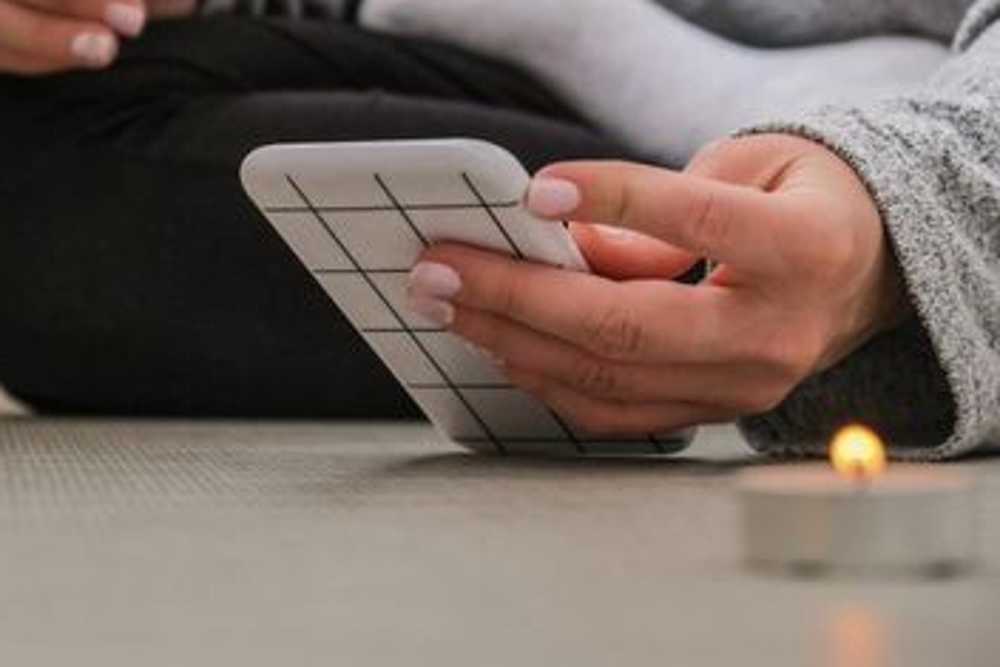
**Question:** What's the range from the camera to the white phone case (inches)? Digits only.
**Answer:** 34.1

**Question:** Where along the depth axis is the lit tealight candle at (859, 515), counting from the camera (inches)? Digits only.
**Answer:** 27.4

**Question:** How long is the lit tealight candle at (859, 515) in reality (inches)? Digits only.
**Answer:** 1.6

